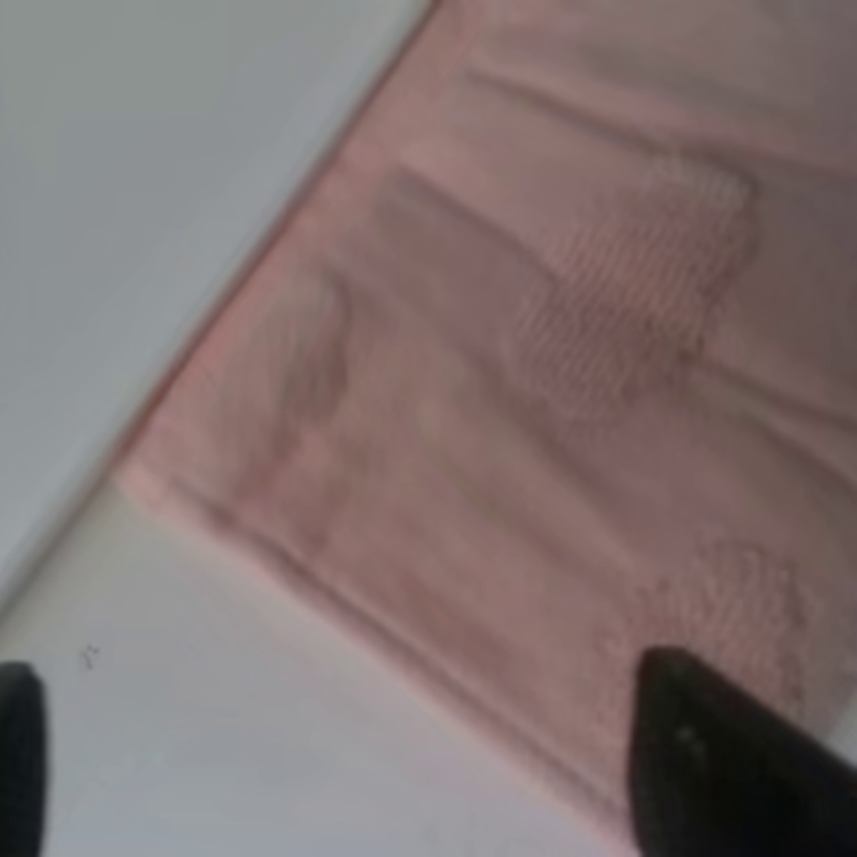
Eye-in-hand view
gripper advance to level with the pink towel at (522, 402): 8.9 centimetres
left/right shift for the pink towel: Right: 4.0 centimetres
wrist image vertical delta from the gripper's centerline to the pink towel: Up: 0.1 centimetres
